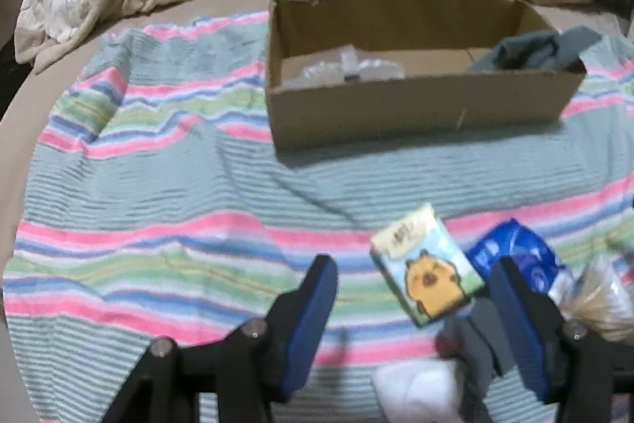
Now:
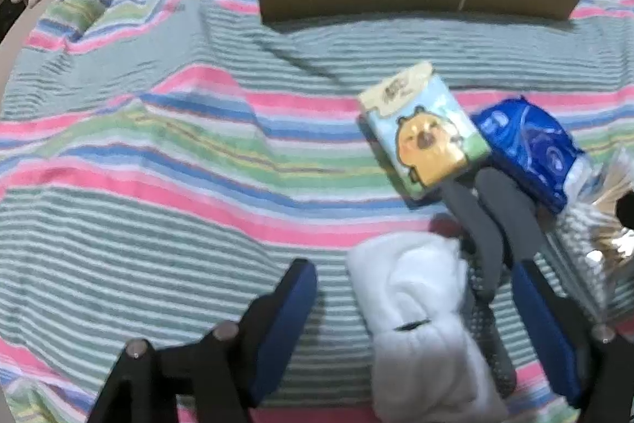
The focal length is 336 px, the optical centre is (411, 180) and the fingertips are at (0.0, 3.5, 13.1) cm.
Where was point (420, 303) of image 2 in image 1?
[429, 411]
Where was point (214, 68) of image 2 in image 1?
[242, 213]
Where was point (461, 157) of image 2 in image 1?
[459, 292]
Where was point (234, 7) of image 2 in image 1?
[248, 133]
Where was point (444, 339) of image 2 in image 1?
out of view
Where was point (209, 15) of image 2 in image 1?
[226, 149]
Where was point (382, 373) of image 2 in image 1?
out of view
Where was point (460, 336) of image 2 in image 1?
out of view
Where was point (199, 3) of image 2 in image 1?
[215, 131]
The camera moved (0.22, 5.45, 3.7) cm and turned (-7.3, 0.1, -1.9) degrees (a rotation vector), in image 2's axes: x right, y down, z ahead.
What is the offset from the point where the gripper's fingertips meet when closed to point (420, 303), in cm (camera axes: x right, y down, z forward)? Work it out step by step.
Match in image 1: (429, 411)
Lens distortion: too large to triangulate
Depth by eye ≈ 12.2 cm
Right of the camera ≈ 0.3 cm
Down from the camera ≈ 4.7 cm
Offset = (right, down, depth) - fingertips = (0.3, 4.7, 12.2) - (0.0, 3.5, 13.1) = (0.3, 1.2, -0.9) cm
If I closed now, would that point be between the fingertips? yes
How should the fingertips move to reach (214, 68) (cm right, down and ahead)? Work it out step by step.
Match in image 1: (242, 213)
Lens distortion: too large to triangulate
Depth by eye ≈ 15.5 cm
Right of the camera ≈ -10.9 cm
Down from the camera ≈ -6.2 cm
Offset = (right, down, depth) - fingertips = (-10.9, -6.2, 15.5) - (0.0, 3.5, 13.1) = (-10.9, -9.7, 2.4) cm
If I closed now, would that point be between the fingertips? no
